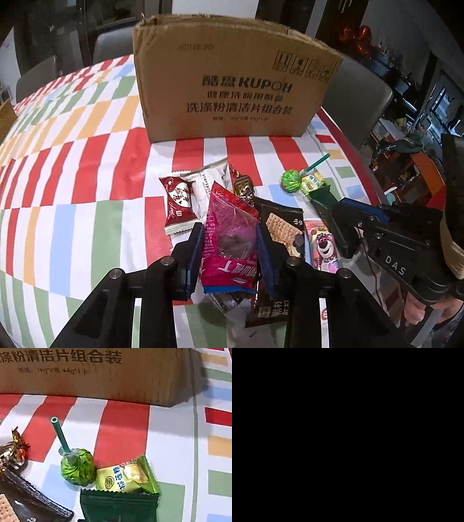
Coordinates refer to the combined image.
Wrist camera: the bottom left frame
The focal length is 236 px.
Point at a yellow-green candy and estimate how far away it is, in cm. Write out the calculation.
Position in the image: (127, 476)
Edges: (96, 473), (153, 474)
Size in pixels = √((153 - 96)² + (474 - 473)²) = 57 px
Real size ≈ 4.1 cm
Depth = focal length × real size / size in pixels = 236 × 4.1 / 57 = 17.0 cm
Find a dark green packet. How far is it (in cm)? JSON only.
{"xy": [127, 516], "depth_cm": 13.5}
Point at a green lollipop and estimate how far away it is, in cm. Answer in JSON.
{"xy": [79, 467], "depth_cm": 16.0}
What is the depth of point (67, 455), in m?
0.15
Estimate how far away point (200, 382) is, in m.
0.23
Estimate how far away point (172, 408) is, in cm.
20.9
